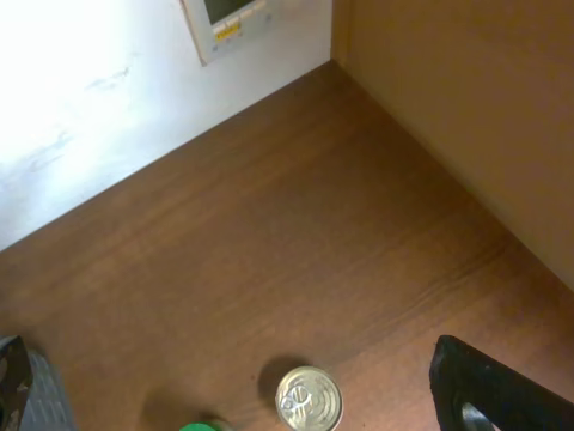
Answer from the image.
forward TCP travel left to the can at column 310, row 399: 24.3 centimeters
up-down alignment to the can at column 310, row 399, tool frame: 30.4 centimeters down
the can at column 310, row 399 left/right from fingers: 8.6 centimeters right
